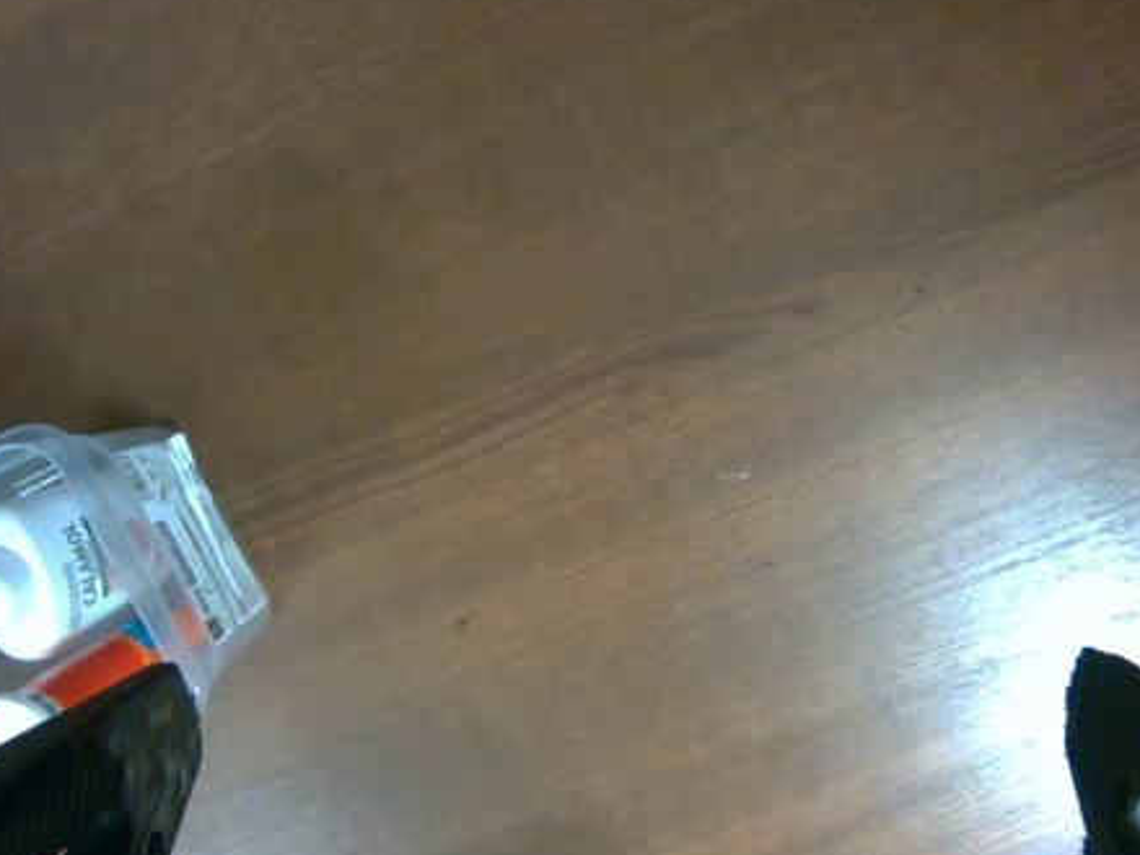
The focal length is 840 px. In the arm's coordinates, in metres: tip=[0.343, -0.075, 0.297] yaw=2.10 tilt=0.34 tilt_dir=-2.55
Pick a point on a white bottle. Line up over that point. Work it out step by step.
White bottle: pixel (27, 589)
Going straight down, the gripper lands at: (616, 418)
Gap right in the picture ~ -0.217 m
Gap up in the picture ~ -0.055 m
Picture right, in the arm's axes = (cos(yaw), sin(yaw)) = (cos(2.10), sin(2.10)) = (-0.505, 0.863)
Picture up, in the arm's axes = (-sin(yaw), cos(yaw)) = (-0.863, -0.505)
Move = gap right * picture right + gap up * picture up = -0.217 * (-0.505, 0.863) + (-0.055) * (-0.863, -0.505) = (0.157, -0.159) m
Target = tip + move = (0.343, -0.075) + (0.157, -0.159) = (0.500, -0.234) m
Distance to move = sqrt(0.157**2 + (-0.159)**2) = 0.223 m
Lined up already (within 0.02 m)? 0.223 >= 0.02, so no
